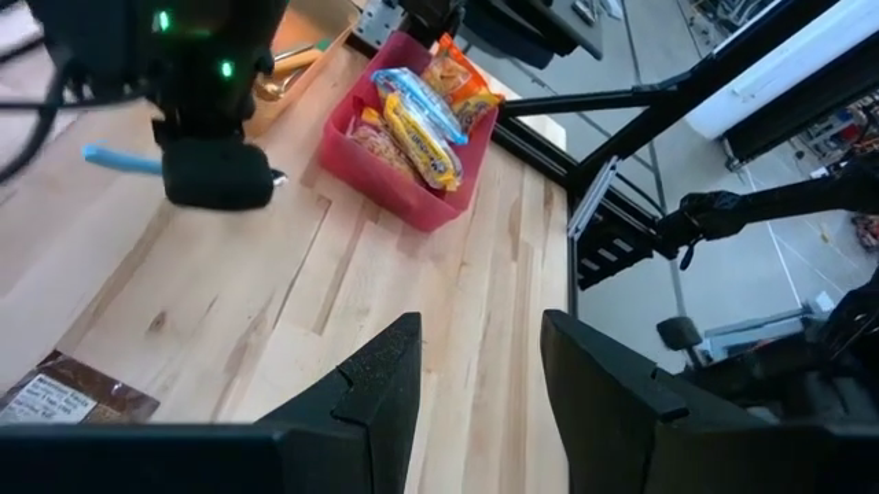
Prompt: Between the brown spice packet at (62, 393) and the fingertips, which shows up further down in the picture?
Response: The brown spice packet at (62, 393).

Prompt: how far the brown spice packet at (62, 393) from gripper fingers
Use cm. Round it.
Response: 34 cm.

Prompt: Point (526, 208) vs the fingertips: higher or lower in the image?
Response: Higher.

